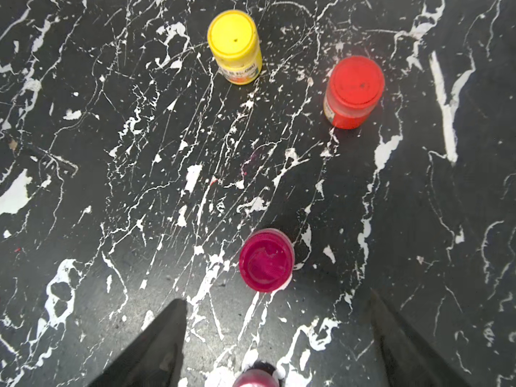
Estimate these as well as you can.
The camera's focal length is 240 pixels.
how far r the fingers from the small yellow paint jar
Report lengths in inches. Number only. 6.0
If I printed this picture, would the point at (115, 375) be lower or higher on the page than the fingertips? lower
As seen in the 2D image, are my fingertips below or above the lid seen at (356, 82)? below
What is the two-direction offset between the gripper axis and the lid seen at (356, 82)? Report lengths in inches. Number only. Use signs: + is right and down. (+1.8, -2.6)
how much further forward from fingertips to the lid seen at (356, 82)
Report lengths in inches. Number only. 3.7
